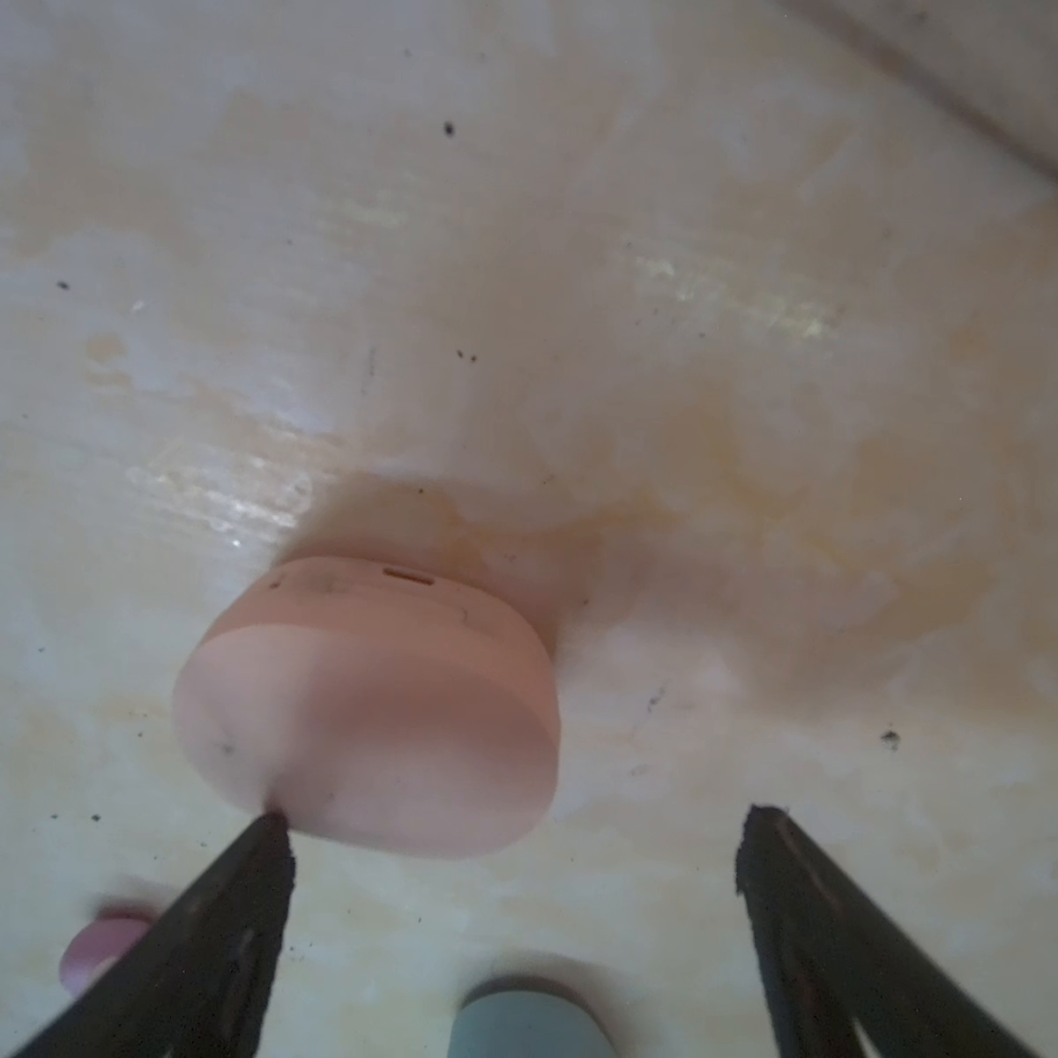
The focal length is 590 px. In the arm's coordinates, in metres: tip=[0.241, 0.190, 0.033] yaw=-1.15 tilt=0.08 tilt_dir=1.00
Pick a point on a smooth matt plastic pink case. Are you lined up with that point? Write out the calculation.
Smooth matt plastic pink case: pixel (376, 722)
Going straight down, the gripper lands at: (516, 847)
Error right in the picture ≈ -0.020 m
Error up in the picture ≈ 0.023 m
Picture right, in the arm's axes = (cos(yaw), sin(yaw)) = (cos(-1.15), sin(-1.15)) = (0.408, -0.913)
Picture up, in the arm's axes = (-sin(yaw), cos(yaw)) = (0.913, 0.408)
Move = error right · picture right + error up · picture up = -0.020 · (0.408, -0.913) + 0.023 · (0.913, 0.408) = (0.013, 0.028) m
New position = tip + move = (0.241, 0.190) + (0.013, 0.028) = (0.254, 0.218) m
Length of the move = √(0.013² + 0.028²) = 0.031 m
Lined up (within 0.02 m)? 0.031 ≥ 0.02, so no
